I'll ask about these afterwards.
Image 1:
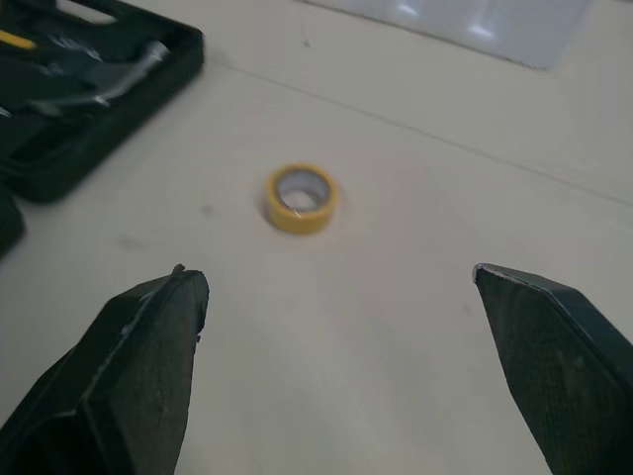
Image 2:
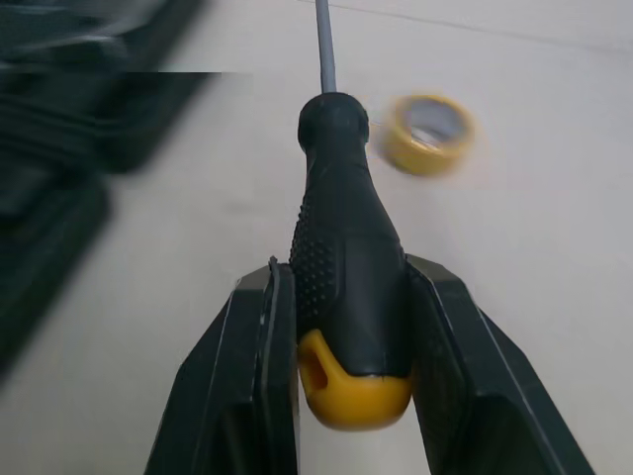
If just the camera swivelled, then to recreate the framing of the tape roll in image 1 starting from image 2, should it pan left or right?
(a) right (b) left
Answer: a
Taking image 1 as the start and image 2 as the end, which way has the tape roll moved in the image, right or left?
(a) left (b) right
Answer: b
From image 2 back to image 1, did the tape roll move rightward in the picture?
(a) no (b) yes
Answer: a
